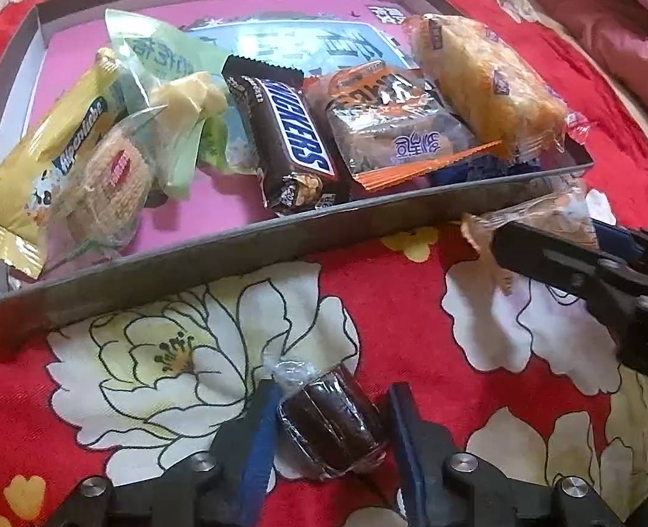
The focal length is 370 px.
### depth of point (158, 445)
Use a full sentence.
From where the picture was taken, point (158, 445) is about 9.4 centimeters away.

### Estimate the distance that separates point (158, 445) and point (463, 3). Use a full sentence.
Point (463, 3) lies at a distance from point (158, 445) of about 42.3 centimeters.

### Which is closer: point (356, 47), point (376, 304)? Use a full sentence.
Of point (356, 47) and point (376, 304), the camera is closer to point (376, 304).

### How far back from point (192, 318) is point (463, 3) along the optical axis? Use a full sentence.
Along the depth axis, point (463, 3) lies beyond point (192, 318) by 18.2 centimeters.

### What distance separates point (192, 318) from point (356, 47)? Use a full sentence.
The distance of point (192, 318) from point (356, 47) is about 19.5 centimeters.

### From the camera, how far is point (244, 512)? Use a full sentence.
Measured from the camera, point (244, 512) is 6.4 centimeters away.

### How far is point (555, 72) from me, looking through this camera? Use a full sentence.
The camera is separated from point (555, 72) by 29.1 centimeters.

